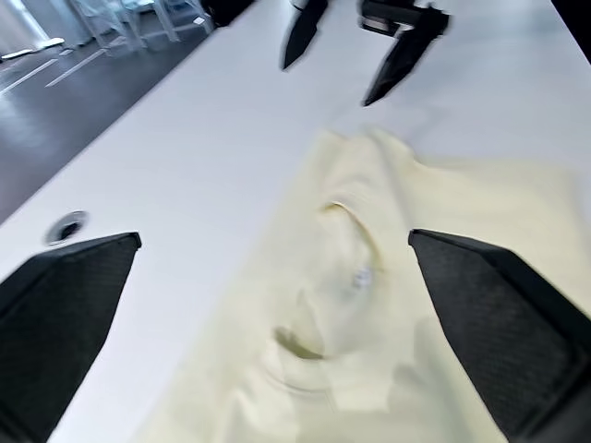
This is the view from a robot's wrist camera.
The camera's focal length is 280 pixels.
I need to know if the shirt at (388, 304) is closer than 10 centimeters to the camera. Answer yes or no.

No

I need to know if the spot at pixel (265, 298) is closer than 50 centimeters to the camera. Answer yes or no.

Yes

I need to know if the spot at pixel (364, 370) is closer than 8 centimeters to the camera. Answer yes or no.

No

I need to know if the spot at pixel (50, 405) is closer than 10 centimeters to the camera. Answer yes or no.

Yes

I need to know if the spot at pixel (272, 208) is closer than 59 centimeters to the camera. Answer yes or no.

Yes

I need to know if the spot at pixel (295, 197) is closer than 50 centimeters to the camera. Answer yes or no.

Yes

